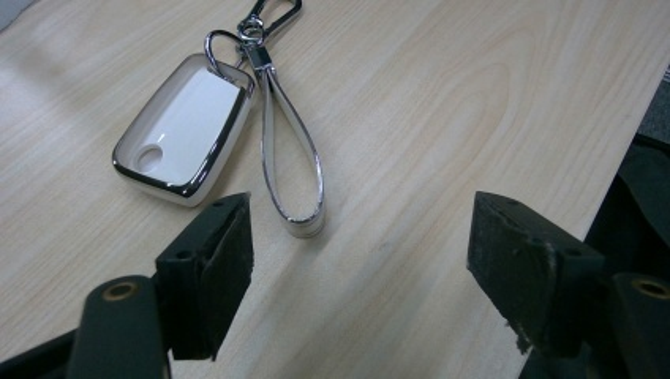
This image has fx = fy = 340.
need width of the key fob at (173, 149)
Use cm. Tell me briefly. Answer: About 4.2 cm.
